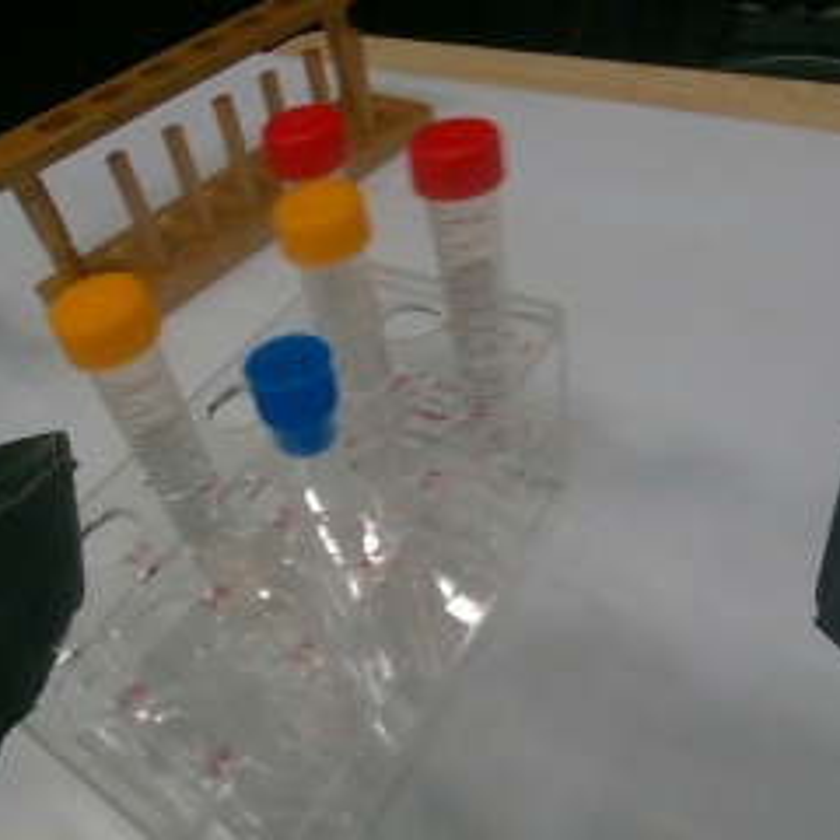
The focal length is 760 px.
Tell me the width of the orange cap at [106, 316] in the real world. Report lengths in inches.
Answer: 0.8 inches
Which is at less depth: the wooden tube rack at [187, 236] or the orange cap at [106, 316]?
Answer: The orange cap
